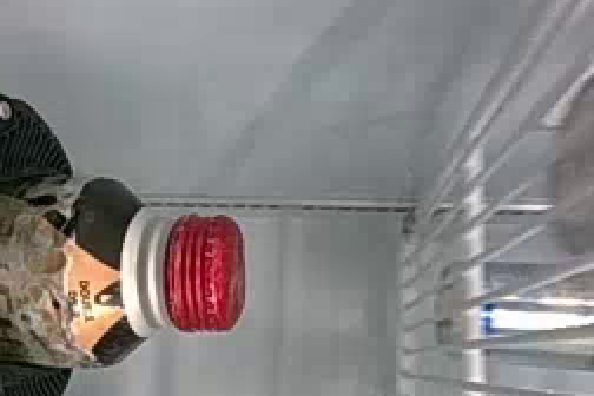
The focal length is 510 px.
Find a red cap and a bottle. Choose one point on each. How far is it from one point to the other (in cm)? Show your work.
Red cap: pixel (206, 272), depth ≈ 13.4 cm
Bottle: pixel (29, 272), depth ≈ 13.6 cm
Gap across the image ≈ 4.7 cm
Depth gap = 13.6 - 13.4 = 0.2 cm
Total distance = √(gap across the image² + depth gap²) = √(4.7² + 0.2²) = 4.7 cm
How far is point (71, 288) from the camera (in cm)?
13.5
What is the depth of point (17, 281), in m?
0.137
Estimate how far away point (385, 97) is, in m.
0.242
